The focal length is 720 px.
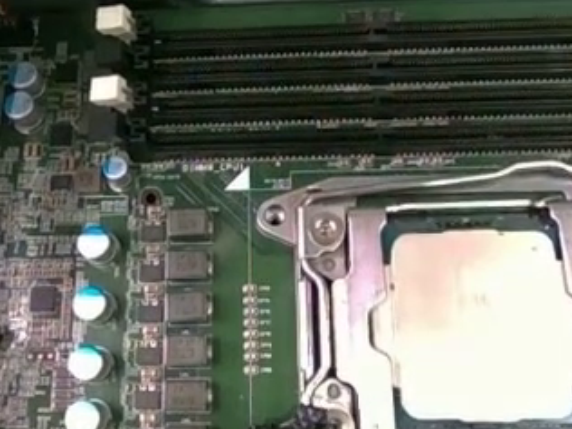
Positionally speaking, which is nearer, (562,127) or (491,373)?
(491,373)

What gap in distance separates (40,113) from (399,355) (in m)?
0.113

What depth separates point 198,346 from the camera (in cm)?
17.0

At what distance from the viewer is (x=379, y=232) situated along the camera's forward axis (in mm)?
178

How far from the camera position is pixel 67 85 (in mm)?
196

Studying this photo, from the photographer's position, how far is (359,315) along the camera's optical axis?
17.3cm

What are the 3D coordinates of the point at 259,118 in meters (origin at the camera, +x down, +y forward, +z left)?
(-0.026, 0.192, 0.007)

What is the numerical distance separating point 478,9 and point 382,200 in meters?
0.063

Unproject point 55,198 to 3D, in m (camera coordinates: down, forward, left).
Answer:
(-0.004, 0.188, 0.061)

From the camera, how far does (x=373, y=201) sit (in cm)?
18.5

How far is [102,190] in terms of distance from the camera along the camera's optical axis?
7.39 inches

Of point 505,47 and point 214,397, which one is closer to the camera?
point 214,397

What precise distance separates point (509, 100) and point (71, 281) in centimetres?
12.4

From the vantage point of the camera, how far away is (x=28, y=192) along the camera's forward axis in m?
0.188

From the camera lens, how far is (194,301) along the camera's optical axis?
6.83 inches

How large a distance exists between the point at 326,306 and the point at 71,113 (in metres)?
0.087

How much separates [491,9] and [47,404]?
15.7cm

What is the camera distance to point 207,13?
0.201 m

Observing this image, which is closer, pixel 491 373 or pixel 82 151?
pixel 491 373

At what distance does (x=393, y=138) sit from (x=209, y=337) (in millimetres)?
70

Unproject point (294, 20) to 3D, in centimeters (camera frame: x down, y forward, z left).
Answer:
(-5.5, 20.1, -0.2)
